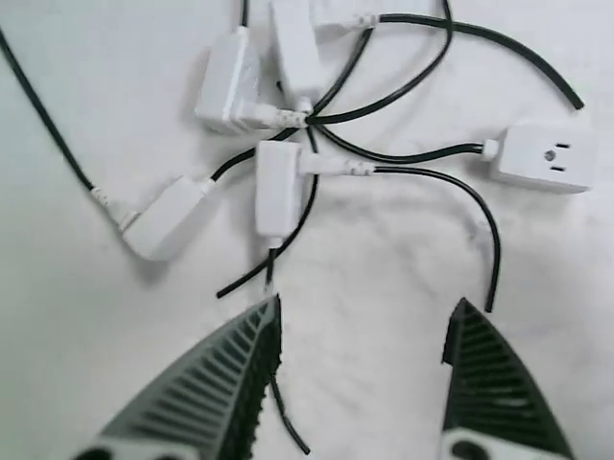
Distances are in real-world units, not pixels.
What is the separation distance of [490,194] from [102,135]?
20.9 cm

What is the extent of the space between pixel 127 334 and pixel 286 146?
14.1cm

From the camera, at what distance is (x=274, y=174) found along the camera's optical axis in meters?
0.212

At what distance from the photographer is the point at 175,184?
0.226 m

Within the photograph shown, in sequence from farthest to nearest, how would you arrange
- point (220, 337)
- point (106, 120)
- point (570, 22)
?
point (106, 120), point (570, 22), point (220, 337)

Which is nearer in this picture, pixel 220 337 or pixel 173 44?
pixel 220 337

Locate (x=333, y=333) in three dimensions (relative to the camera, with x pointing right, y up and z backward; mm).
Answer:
(19, -59, -236)

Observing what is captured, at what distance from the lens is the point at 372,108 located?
0.211 m

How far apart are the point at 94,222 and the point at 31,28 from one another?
111mm

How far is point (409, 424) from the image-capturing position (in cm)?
24.0

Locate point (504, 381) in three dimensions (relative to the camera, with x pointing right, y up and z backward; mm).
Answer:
(43, -33, -92)

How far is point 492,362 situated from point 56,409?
258 mm

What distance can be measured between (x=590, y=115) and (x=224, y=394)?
21.6cm

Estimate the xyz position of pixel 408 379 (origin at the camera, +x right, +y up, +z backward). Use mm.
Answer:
(60, -84, -236)

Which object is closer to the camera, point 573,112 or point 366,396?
point 573,112

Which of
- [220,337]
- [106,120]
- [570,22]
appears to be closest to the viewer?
[220,337]

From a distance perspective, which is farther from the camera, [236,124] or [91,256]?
[91,256]

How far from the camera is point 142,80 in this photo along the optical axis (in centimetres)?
23.6

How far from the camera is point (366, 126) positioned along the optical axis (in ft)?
0.719

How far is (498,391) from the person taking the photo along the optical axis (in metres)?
0.090

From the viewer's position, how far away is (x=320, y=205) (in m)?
0.226

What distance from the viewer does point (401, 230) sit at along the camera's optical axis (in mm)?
225

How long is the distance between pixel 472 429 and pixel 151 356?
205 mm
